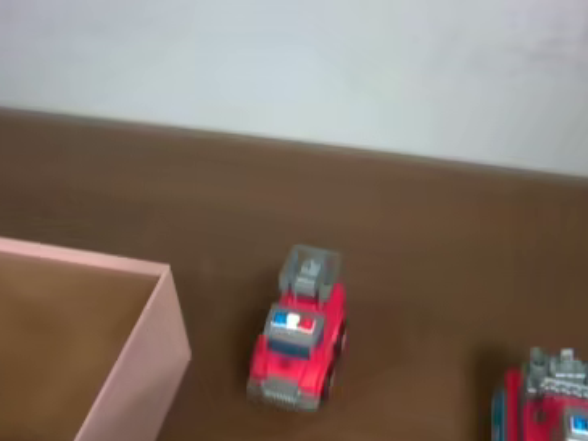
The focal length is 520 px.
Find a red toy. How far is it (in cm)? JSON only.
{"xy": [300, 346], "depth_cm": 36.6}
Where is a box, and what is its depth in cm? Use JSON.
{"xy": [10, 351], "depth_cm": 43.2}
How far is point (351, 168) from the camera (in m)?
0.622
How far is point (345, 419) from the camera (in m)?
0.394
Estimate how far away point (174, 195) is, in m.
0.584
